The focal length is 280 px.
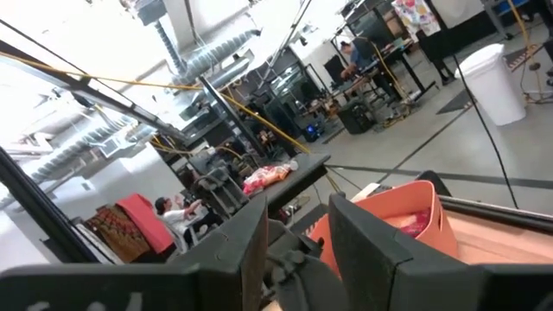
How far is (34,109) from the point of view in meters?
3.372

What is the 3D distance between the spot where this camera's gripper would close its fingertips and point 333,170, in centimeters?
405.6

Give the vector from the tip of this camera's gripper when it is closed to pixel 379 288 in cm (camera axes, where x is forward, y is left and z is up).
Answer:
(-4.2, -1.5, -1.3)

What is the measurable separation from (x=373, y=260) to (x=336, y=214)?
1.08 inches

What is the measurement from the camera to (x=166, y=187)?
4791 millimetres

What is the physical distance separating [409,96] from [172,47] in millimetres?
3518

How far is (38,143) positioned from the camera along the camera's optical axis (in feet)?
11.739

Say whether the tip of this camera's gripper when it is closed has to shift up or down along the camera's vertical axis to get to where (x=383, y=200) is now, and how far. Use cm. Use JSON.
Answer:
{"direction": "down", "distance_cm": 7.5}

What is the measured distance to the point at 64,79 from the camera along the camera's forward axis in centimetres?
203.6

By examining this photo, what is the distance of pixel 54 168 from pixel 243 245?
16.018 feet

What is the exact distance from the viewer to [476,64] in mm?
2196

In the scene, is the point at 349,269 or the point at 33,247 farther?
the point at 33,247

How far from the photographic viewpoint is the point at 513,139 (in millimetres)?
2099

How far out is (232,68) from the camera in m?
4.919

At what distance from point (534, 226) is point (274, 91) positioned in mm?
4933

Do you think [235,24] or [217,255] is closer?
[217,255]

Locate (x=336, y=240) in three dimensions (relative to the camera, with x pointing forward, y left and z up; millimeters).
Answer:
(97, -22, -29)

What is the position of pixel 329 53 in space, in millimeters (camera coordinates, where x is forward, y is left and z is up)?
(5074, -1010, 1888)

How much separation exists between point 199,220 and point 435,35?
13.890 feet

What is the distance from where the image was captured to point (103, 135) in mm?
3957

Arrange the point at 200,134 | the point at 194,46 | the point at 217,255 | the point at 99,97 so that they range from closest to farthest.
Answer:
the point at 217,255, the point at 99,97, the point at 194,46, the point at 200,134

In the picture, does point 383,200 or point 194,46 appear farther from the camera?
point 194,46

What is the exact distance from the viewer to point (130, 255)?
369.3 cm

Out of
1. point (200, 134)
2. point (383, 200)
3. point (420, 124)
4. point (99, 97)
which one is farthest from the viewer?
point (200, 134)

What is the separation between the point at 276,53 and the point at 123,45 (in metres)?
2.623

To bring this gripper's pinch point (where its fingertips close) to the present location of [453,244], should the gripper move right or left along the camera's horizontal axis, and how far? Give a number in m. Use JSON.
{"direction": "right", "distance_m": 0.291}

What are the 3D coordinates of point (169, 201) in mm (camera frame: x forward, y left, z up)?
(3600, 1346, -579)
